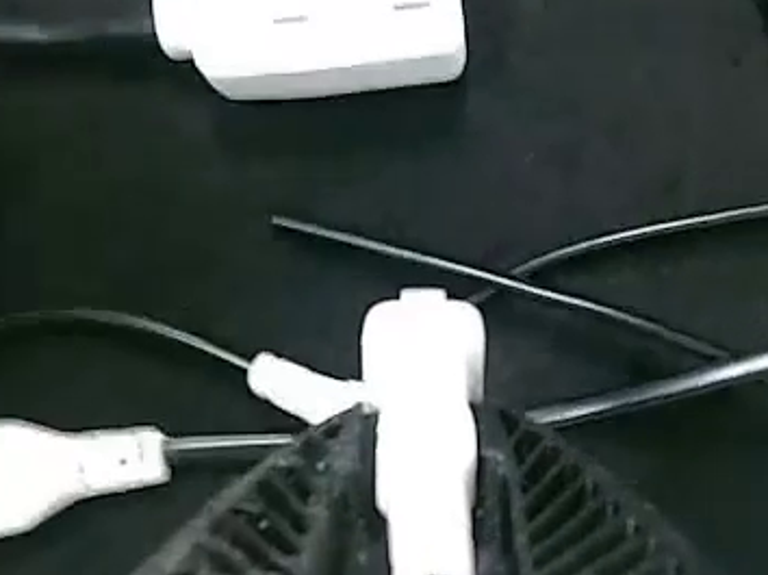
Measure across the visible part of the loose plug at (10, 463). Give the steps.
Physical span ≈ 2.1 cm
Endpoints: (10, 419), (10, 534)
Apparent span = 534 − 419 = 115 px
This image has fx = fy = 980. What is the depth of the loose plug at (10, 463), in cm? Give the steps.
Depth = focal length × physical span ÷ apparent span = 980 × 2.1 ÷ 115 = 17.9 cm
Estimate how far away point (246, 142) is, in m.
0.19
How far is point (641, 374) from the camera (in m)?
0.19
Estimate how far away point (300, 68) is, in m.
0.17
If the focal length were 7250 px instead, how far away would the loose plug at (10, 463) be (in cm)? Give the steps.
Depth = focal length × physical span ÷ apparent span = 7250 × 2.1 ÷ 115 = 132.4 cm
